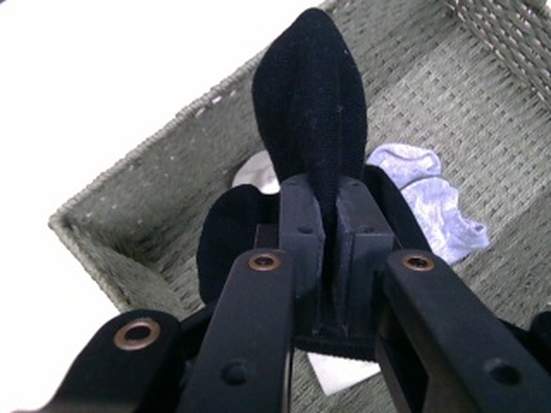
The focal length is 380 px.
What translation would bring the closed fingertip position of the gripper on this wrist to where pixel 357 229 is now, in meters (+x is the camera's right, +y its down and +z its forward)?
(0.003, 0.003, -0.026)

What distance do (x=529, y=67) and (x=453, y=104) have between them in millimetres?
74

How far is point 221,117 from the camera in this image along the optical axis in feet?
0.845

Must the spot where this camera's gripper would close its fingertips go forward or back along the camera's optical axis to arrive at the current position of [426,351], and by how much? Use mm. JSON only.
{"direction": "back", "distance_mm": 52}

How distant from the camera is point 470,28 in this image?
358 millimetres

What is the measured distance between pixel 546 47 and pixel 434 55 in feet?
0.303

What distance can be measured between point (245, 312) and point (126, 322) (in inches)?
0.80

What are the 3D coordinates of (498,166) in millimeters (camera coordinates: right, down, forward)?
(208, -38, 336)

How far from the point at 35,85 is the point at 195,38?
15.4 cm

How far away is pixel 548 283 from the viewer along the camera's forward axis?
0.286 meters

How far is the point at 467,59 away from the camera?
356mm

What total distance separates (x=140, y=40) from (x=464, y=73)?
315 millimetres

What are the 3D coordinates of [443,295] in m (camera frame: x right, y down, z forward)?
(0.030, 0.016, 0.065)

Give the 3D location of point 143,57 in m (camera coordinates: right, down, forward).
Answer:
(-0.125, -0.142, 0.362)

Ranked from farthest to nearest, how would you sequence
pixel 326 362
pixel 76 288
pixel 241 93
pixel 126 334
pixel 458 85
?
1. pixel 458 85
2. pixel 76 288
3. pixel 326 362
4. pixel 241 93
5. pixel 126 334

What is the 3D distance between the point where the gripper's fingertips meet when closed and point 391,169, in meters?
0.216

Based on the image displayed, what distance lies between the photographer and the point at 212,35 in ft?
1.200

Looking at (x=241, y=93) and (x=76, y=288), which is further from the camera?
(x=76, y=288)

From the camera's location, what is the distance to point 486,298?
12.34 inches

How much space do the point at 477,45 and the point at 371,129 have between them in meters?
0.145

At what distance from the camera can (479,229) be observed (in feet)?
0.948

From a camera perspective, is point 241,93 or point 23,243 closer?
point 241,93

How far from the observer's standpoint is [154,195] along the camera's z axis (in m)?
0.279

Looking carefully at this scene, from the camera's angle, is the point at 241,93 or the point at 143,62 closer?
the point at 241,93

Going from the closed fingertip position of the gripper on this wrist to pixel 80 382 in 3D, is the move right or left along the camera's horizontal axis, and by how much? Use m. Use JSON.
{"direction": "left", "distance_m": 0.042}

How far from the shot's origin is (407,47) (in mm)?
359

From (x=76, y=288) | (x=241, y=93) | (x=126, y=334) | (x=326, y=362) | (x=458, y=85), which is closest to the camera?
(x=126, y=334)
